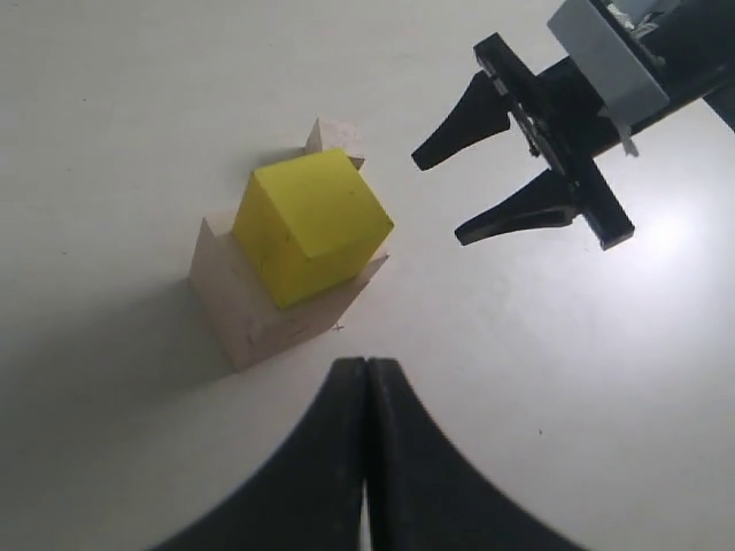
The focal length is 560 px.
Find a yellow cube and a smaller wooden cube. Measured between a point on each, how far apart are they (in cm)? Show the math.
Yellow cube: at (312, 223), depth: about 29.0 cm
Smaller wooden cube: at (330, 134), depth: about 46.3 cm
Difference in the image plane: about 8.1 cm
Depth difference = 46.3 - 29.0 = 17.3 cm
Total distance = sqrt(difference in the image plane^2 + depth difference^2) = sqrt(8.1^2 + 17.3^2) = 19.1 cm
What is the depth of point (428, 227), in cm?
50.3
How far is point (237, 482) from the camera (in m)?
0.343
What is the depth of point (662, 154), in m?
0.703
